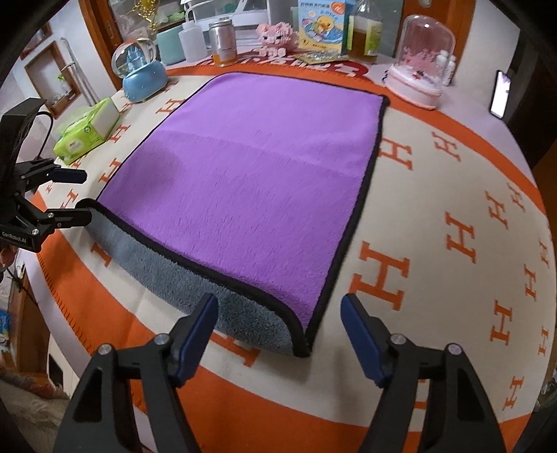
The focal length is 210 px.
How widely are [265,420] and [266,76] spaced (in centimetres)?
43.3

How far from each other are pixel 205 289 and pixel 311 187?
121 mm

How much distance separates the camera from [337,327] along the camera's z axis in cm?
14.0

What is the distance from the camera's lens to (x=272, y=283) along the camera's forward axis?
15.1 centimetres

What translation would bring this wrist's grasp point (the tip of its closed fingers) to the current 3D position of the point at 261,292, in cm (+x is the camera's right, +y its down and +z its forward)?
(-1.2, -0.3, 0.4)

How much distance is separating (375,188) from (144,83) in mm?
446

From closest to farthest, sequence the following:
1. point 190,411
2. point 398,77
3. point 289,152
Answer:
point 190,411 < point 289,152 < point 398,77

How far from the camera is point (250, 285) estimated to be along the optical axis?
138 millimetres

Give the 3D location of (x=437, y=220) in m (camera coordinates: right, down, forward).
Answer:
(0.157, -0.019, 0.168)

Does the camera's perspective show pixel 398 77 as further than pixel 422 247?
Yes

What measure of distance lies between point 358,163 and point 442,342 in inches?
7.28

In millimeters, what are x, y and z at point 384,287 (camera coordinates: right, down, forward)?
(81, 37, 149)

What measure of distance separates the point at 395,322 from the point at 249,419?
0.132 metres

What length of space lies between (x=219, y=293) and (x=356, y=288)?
0.099 metres

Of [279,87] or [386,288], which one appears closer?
[386,288]

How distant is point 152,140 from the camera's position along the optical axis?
0.758ft

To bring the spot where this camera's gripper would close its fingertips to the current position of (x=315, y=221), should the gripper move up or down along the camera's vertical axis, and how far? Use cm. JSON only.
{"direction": "up", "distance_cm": 5.1}

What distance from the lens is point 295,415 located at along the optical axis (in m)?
0.115

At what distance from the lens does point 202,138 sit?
219 mm

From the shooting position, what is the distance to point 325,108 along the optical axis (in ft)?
0.752

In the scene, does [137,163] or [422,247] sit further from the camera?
[137,163]

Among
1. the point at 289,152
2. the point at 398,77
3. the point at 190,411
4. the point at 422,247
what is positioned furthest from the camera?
the point at 398,77

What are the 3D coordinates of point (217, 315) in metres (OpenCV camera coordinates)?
(-0.035, 0.043, 0.112)

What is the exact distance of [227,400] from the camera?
0.121 metres

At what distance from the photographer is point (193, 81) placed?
311mm

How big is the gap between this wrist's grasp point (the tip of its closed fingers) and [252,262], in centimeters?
4.1

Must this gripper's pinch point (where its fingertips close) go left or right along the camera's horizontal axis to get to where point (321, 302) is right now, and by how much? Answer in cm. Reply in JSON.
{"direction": "right", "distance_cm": 2.9}
